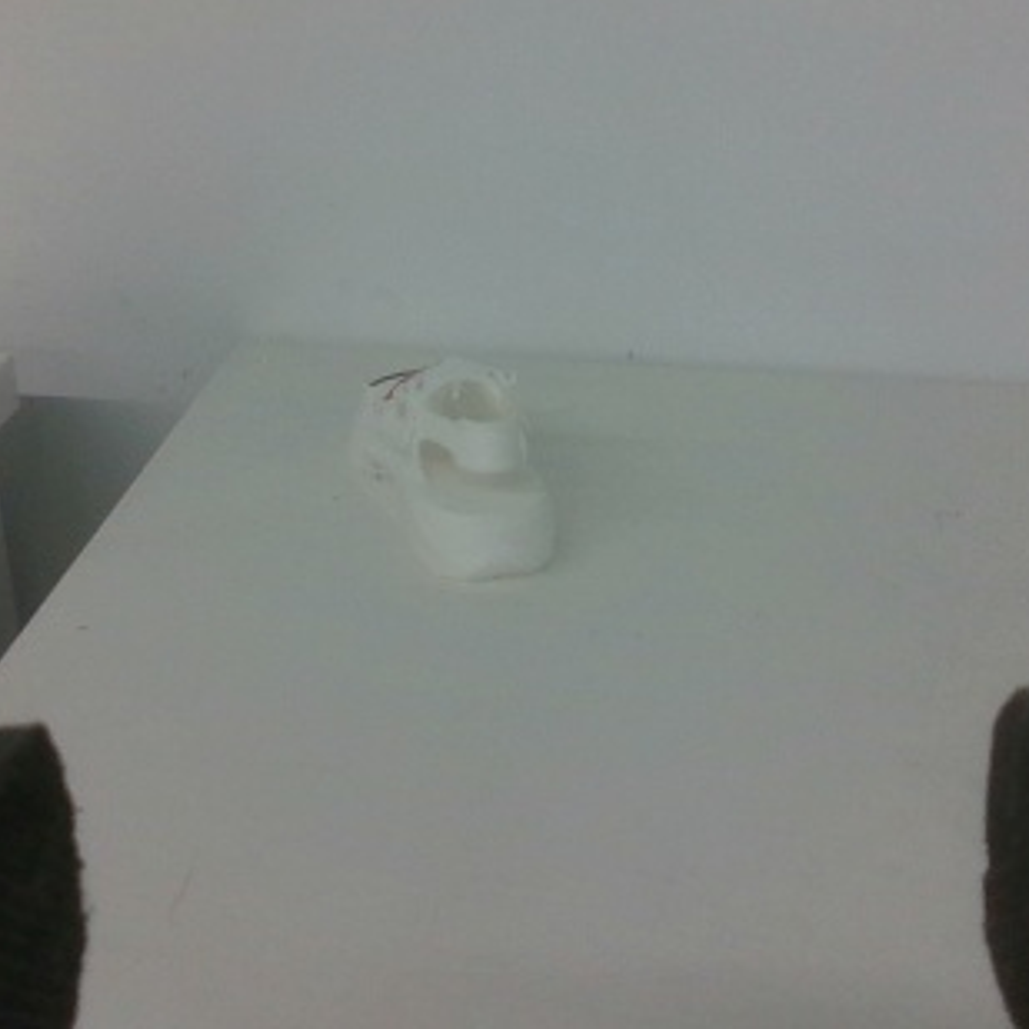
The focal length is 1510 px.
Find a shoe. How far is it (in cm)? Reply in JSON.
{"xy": [437, 434], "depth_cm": 51.6}
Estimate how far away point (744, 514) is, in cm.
55.8
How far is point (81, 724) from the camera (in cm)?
43.6
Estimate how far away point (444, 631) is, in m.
0.48
